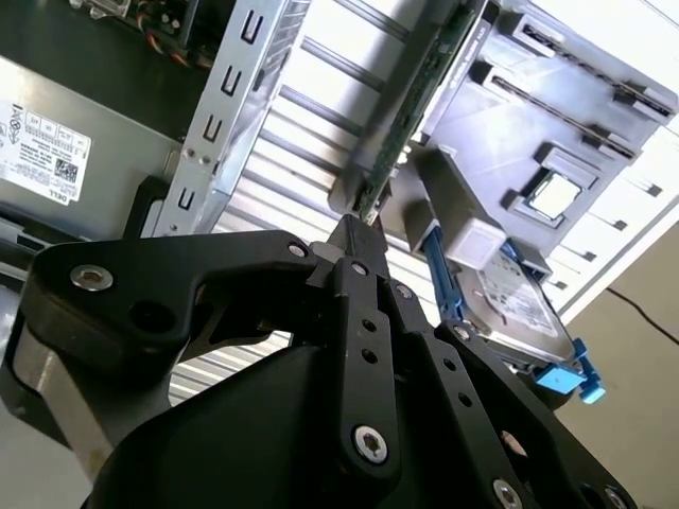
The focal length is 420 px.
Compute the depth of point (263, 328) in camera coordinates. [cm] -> 10.8 cm
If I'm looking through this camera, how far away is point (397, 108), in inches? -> 13.1 in
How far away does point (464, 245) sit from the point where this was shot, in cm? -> 24.1 cm
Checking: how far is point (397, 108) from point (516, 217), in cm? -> 15.0 cm
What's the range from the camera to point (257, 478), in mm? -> 57 mm
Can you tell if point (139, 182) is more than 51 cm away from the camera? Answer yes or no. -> No
